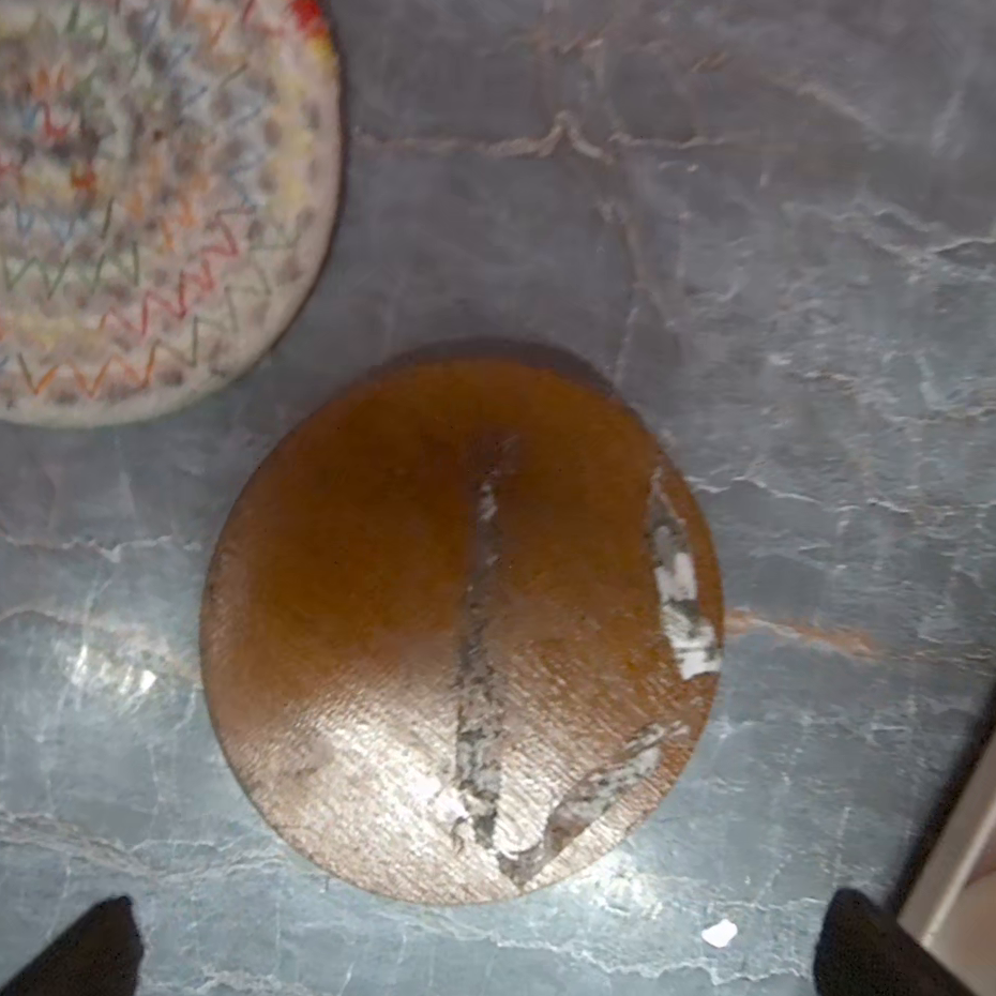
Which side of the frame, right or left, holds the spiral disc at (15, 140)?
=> Left.
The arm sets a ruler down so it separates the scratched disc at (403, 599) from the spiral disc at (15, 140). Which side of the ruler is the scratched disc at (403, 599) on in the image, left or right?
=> Right.
